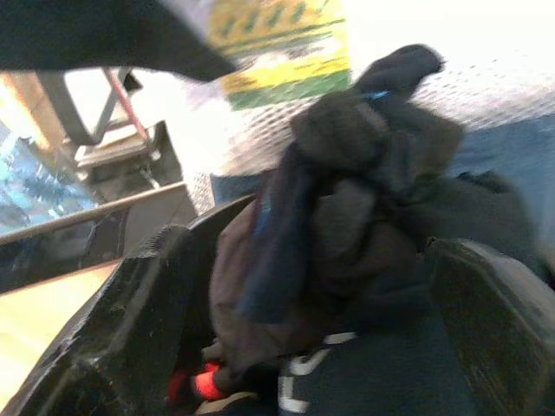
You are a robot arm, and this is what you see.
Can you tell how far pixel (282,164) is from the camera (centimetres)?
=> 17.8 cm
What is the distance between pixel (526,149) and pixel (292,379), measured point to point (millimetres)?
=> 268 mm
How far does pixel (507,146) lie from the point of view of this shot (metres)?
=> 0.290 m
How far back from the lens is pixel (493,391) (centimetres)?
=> 7.1 cm
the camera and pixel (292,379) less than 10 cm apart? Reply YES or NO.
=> NO
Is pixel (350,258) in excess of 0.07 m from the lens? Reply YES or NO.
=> YES
